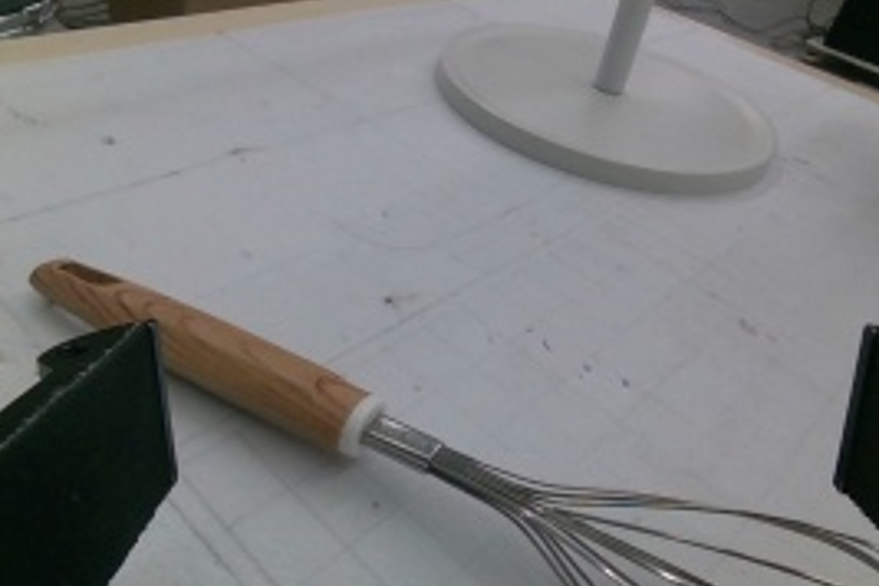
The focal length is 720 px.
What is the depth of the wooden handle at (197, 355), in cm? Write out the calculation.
Actual size ≈ 1.8 cm
Endpoints: (188, 375), (216, 319)
Apparent size = √((216 - 188)² + (375 - 319)²) = 63 px
Distance from the camera = focal length × actual size / apparent size = 720 × 1.8 / 63 = 20.6 cm
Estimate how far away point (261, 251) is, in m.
0.270
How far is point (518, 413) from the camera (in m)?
0.230
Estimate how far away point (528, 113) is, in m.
0.391
